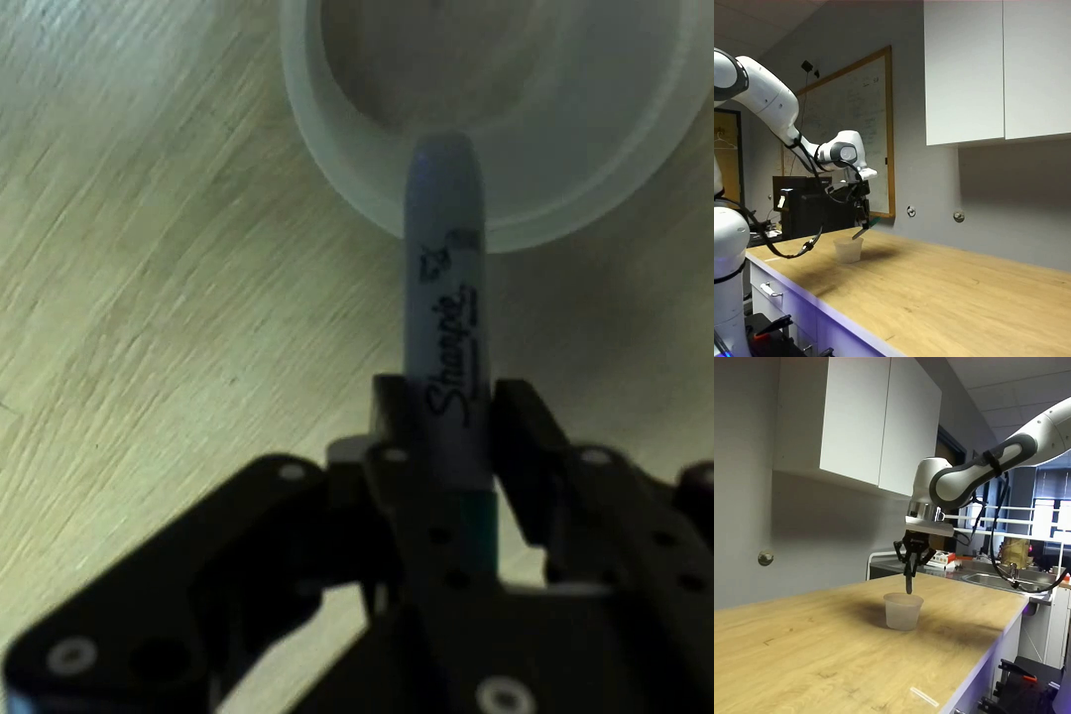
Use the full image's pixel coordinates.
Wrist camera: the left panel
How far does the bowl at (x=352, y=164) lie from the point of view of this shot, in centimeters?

Approx. 22.9 cm.

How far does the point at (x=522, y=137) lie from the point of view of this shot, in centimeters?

Approx. 26.6 cm.

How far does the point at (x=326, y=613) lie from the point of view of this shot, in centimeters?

Approx. 38.8 cm.

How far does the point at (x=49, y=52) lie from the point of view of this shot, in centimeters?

Approx. 24.0 cm.

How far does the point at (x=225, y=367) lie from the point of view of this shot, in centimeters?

Approx. 30.7 cm.

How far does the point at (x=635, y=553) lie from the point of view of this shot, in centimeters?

Approx. 9.7 cm.

